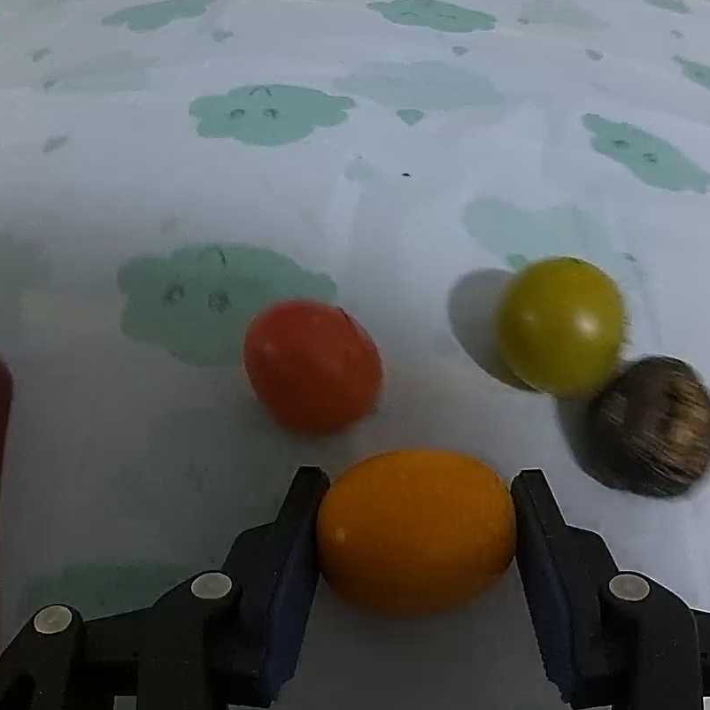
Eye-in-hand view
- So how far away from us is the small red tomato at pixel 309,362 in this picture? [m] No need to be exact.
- 0.11m
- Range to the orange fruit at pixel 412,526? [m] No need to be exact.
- 0.09m
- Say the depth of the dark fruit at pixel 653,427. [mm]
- 124mm
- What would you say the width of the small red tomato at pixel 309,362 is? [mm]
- 27mm
